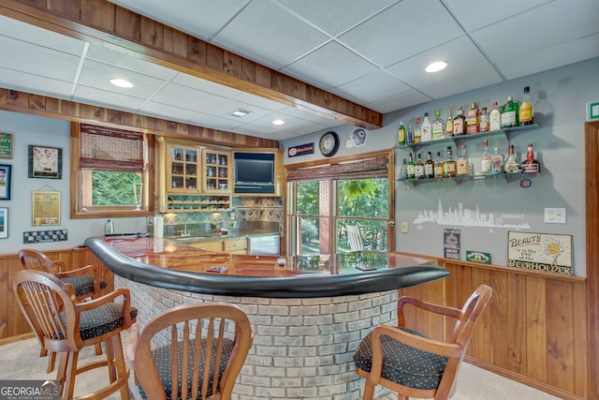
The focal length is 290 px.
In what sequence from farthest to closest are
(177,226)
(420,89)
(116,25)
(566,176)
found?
(177,226) > (420,89) > (566,176) > (116,25)

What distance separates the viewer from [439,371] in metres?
1.38

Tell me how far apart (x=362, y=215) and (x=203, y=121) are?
8.15 ft

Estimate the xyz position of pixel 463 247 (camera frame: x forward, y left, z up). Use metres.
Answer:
(2.85, -1.61, -0.47)

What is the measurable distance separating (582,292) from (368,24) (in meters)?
2.53

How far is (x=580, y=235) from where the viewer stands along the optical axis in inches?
87.6

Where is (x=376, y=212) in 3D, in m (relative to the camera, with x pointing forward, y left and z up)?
(3.73, -0.99, -0.16)

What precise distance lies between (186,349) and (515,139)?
2.91 meters

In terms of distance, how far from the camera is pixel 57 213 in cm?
337

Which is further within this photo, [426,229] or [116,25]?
[426,229]

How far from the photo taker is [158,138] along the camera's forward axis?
4164mm

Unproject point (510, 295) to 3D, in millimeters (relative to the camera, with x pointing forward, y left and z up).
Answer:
(2557, -1858, -840)

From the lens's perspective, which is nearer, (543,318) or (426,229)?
(543,318)

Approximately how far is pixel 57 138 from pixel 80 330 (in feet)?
9.08

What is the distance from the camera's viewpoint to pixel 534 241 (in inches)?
95.6

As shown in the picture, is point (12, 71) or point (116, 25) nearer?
point (116, 25)

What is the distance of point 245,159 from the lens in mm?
4895

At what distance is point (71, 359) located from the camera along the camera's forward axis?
1.70m

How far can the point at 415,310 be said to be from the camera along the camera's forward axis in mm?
3135

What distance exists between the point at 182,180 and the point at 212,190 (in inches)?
19.8

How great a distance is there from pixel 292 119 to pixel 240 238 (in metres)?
2.05

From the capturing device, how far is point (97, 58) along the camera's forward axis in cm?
219

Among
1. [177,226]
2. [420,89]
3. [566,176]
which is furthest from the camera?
[177,226]
